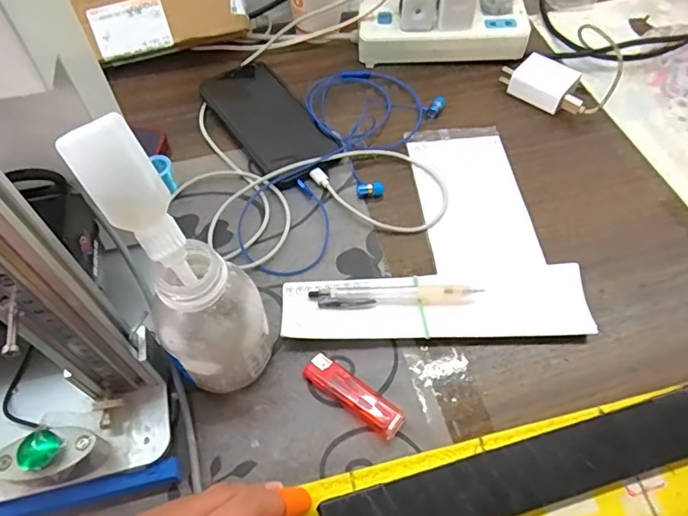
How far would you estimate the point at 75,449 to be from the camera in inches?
11.88

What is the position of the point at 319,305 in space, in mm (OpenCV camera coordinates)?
(-19, 39, 403)

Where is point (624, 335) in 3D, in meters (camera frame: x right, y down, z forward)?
(0.222, 0.062, 0.396)

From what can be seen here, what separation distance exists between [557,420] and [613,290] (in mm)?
135

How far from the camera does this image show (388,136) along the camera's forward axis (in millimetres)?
514

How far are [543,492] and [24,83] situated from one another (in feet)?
1.232

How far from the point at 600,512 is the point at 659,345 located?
0.149 metres

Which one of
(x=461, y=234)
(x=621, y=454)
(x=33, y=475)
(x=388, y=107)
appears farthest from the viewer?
(x=388, y=107)

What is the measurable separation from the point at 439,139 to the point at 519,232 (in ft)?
0.437

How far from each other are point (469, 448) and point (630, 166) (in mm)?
336

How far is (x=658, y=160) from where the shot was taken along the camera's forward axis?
0.497m

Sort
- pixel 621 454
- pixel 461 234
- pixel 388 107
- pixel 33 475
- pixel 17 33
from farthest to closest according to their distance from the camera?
pixel 388 107
pixel 461 234
pixel 621 454
pixel 33 475
pixel 17 33

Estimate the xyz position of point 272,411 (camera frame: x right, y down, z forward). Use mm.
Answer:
(-52, 112, 364)

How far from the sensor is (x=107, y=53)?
0.532 m

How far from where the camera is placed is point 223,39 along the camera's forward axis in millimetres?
557

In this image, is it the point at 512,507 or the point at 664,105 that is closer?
the point at 512,507

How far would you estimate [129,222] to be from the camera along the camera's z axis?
0.842ft

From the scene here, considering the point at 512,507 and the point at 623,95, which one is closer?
the point at 512,507

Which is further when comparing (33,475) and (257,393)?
(257,393)

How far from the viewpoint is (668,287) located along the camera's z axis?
421 millimetres

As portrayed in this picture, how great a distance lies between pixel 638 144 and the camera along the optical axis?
1.671 feet

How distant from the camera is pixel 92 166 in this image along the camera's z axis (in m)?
0.240

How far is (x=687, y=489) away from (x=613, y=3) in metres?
0.590
